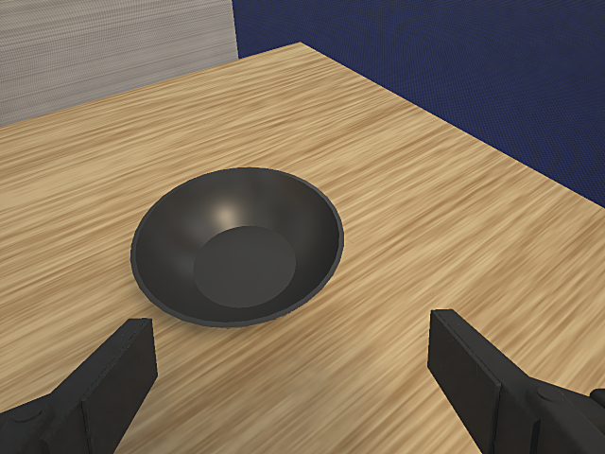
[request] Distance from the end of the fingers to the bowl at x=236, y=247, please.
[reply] 14.7 centimeters
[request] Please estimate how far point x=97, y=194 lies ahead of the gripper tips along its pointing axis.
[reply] 19.6 centimeters
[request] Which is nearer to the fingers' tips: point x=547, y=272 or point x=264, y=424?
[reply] Point x=264, y=424
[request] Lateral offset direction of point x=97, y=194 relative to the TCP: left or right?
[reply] Left
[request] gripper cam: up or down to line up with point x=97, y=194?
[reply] Up
